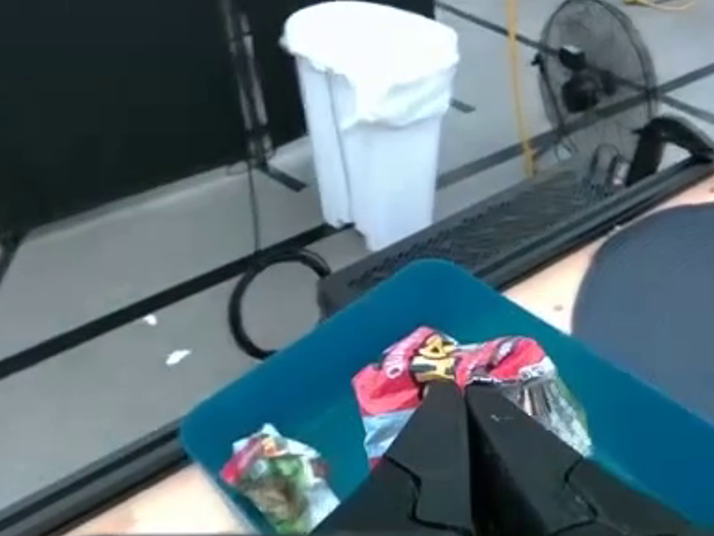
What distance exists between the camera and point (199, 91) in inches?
82.02

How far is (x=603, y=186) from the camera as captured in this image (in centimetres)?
103.6

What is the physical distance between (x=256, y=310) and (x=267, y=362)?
1.37m

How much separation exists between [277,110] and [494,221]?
1.46 meters

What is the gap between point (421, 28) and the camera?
159.6 cm

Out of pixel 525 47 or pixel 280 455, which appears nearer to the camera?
pixel 280 455

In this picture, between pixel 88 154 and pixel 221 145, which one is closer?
pixel 88 154

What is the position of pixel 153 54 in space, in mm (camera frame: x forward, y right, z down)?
(1939, -629, -660)

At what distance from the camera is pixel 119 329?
5.615 ft

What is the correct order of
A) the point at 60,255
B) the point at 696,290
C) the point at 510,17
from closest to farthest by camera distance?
the point at 696,290 → the point at 60,255 → the point at 510,17

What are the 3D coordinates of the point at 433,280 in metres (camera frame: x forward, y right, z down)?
(0.379, 0.049, 0.009)

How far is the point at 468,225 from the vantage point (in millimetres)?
992

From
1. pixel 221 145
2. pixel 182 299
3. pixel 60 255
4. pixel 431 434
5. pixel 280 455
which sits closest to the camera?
pixel 431 434

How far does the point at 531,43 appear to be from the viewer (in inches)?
120.48

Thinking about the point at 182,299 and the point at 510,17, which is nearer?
the point at 182,299

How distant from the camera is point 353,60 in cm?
146.3

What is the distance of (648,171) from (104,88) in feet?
5.80

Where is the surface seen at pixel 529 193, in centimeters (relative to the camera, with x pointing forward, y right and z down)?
(105.6, 30.8, -13.1)

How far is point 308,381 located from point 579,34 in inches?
73.96

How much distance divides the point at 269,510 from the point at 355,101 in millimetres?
1281

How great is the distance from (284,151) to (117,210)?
65.6 centimetres

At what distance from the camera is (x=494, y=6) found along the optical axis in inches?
137.57

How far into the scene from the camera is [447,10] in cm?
356.5
